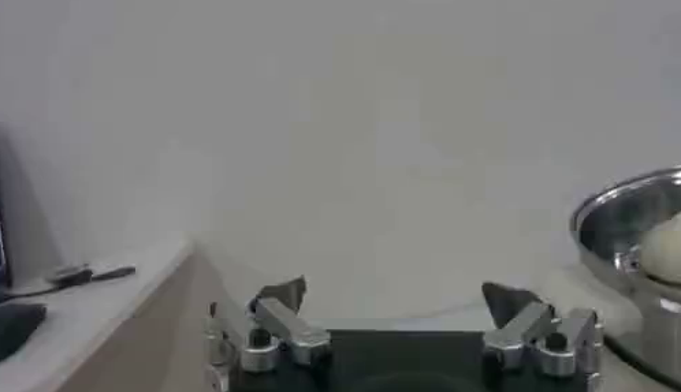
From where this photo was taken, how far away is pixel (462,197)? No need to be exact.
~0.67 m

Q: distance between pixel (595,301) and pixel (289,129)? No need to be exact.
~0.47 m

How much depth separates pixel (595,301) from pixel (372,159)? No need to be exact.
~0.35 m

